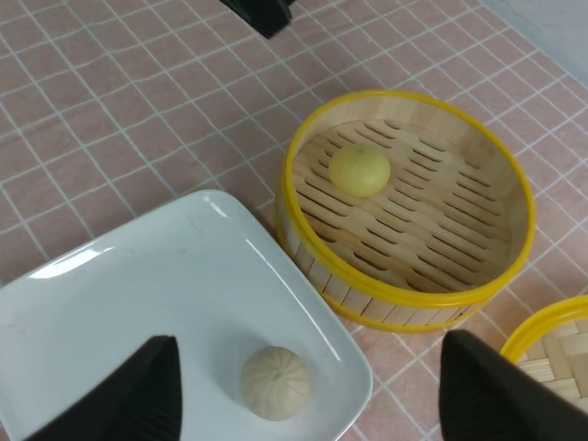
Question: Report the point-to-point distance between the surface at 508,401 and the surface at 158,37.
[a] 36 centimetres [b] 110 centimetres [c] 194 centimetres [d] 63 centimetres
Answer: d

Question: Report the point-to-point distance between the surface at 84,56 and the surface at 449,406.
[a] 60 centimetres [b] 39 centimetres [c] 136 centimetres [d] 90 centimetres
Answer: a

Question: Report the point-to-point distance between the surface at 375,307 and the surface at 100,182.
[a] 28 centimetres [b] 44 centimetres
Answer: a

Question: Would you say the surface at 84,56 sits under 77 centimetres away from the camera?
[a] No [b] Yes
Answer: b

Question: The surface at 508,401: more than 5 centimetres from the lens or not?
[a] Yes [b] No
Answer: a

Question: Find out if the surface at 100,182 is farther than 40 centimetres from the camera
[a] No [b] Yes
Answer: b

Question: Of the two, the surface at 76,81 and the surface at 375,307, which is closest to the camera?
[a] the surface at 76,81 [b] the surface at 375,307
Answer: b

